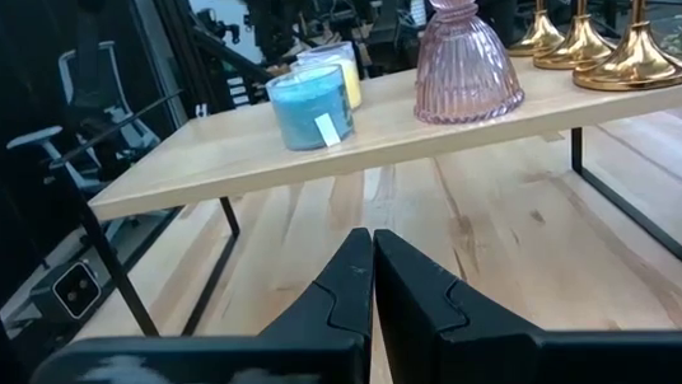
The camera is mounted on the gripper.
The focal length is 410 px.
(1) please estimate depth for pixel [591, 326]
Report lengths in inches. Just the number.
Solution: 10.7
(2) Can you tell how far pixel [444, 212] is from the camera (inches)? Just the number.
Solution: 17.1
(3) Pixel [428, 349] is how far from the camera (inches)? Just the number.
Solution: 2.6
